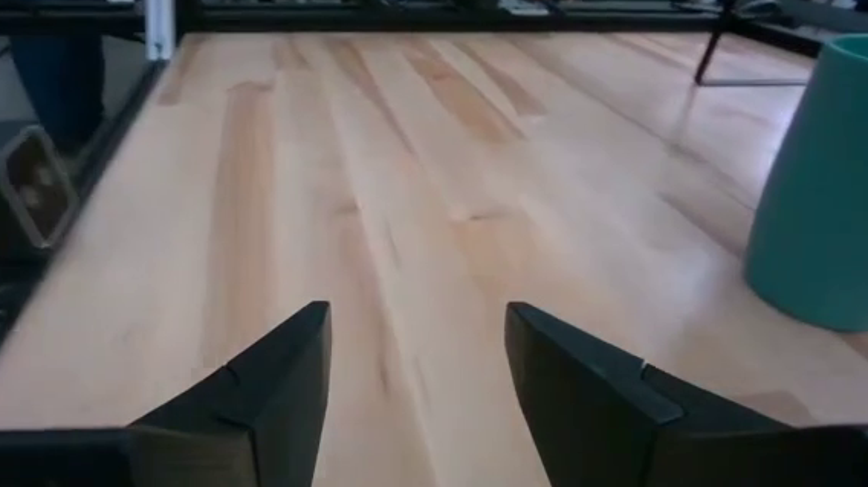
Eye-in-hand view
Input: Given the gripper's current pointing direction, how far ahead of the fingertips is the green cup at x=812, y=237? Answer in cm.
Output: 8.1 centimetres
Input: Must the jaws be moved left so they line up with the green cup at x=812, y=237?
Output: No
